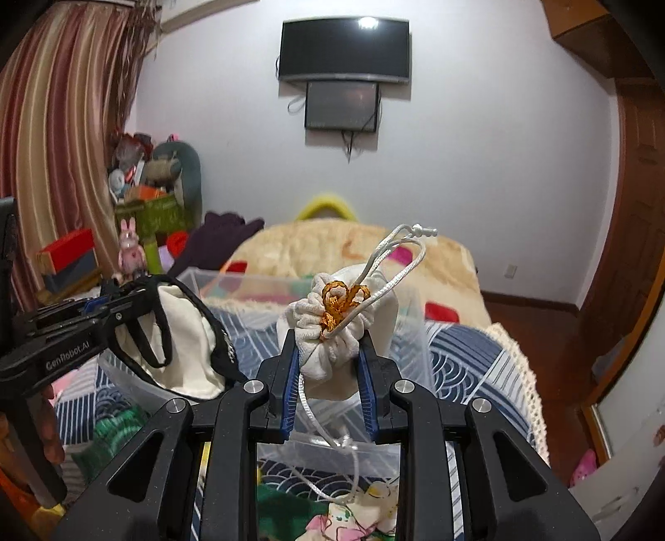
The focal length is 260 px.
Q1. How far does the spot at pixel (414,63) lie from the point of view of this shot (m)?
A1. 1.001

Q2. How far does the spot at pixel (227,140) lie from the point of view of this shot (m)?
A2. 1.411

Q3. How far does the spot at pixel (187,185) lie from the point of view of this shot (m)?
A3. 1.423

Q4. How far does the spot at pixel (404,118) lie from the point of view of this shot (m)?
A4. 1.178

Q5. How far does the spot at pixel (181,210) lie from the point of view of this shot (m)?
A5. 1.481

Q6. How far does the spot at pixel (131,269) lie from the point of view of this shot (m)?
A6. 0.854

